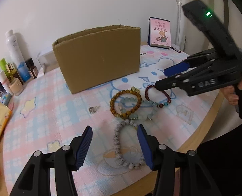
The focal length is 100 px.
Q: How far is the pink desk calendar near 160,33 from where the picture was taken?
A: approx. 390 millimeters
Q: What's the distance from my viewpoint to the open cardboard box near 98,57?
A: approx. 182 millimeters
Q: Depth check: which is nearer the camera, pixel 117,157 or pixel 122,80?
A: pixel 117,157
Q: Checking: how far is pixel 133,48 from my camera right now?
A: approx. 202 millimeters
